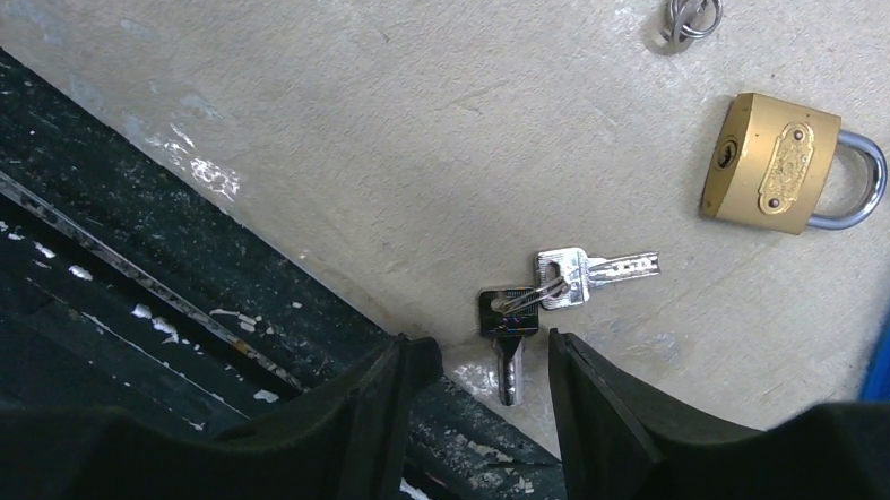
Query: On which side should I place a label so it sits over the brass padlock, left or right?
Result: right
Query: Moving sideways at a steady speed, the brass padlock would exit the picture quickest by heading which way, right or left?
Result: right
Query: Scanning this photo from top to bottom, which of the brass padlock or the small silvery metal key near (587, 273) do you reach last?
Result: the small silvery metal key
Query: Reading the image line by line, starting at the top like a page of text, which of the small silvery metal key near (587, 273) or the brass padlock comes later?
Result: the small silvery metal key
